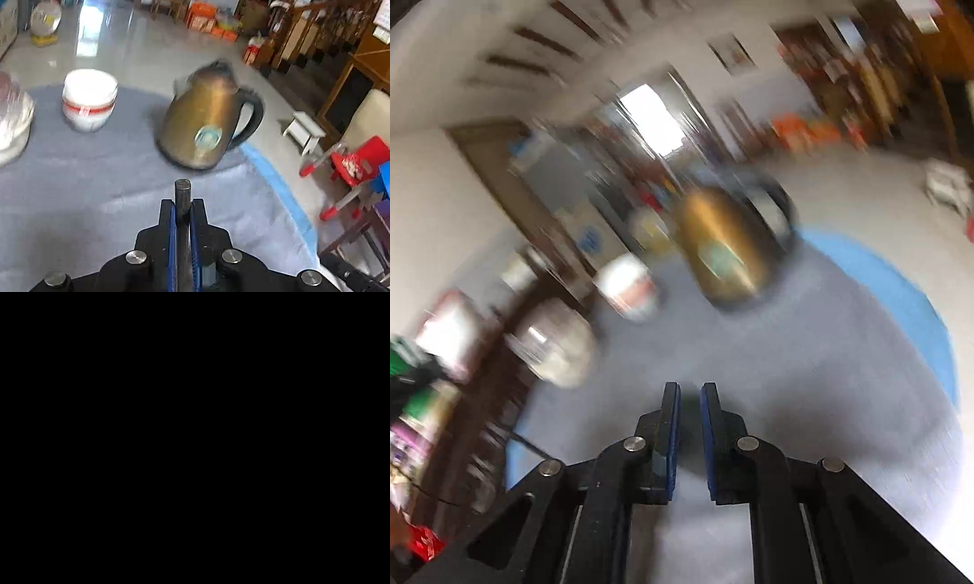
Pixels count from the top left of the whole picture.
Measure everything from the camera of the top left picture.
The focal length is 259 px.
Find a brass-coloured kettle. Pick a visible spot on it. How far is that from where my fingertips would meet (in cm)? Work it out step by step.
Where the fingertips would meet: pixel (177, 208), depth ~ 13.1 cm
Brass-coloured kettle: pixel (204, 126), depth ~ 49.6 cm
Forward = object depth - fingertip depth = 49.6 - 13.1 = 36.5 cm
Right of the fingertips ~ 5.1 cm
Down from the fingertips ~ -6.4 cm
Distance = sqrt(forward**2 + right**2 + down**2) = sqrt(36.5**2 + 5.1**2 + (-6.4)**2) = 37.4 cm
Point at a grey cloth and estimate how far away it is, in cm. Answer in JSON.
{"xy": [52, 210], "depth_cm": 39.5}
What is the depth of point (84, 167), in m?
0.49
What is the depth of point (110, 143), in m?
0.56
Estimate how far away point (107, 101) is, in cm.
52.1
